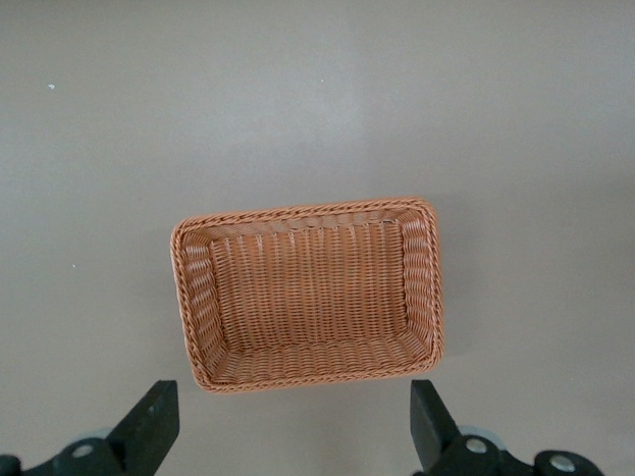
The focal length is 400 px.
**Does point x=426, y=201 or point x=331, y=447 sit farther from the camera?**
Point x=331, y=447 is more distant.

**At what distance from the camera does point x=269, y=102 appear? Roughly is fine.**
0.54 metres.

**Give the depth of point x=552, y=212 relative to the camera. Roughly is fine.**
Around 0.57 metres.

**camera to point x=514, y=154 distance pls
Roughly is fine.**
It's roughly 0.56 metres from the lens.

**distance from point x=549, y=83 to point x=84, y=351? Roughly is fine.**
I'd say 0.77 metres.

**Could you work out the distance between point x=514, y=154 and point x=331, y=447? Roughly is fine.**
Around 0.52 metres, point to point.

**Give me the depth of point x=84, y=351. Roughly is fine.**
I'd estimate 0.58 metres.

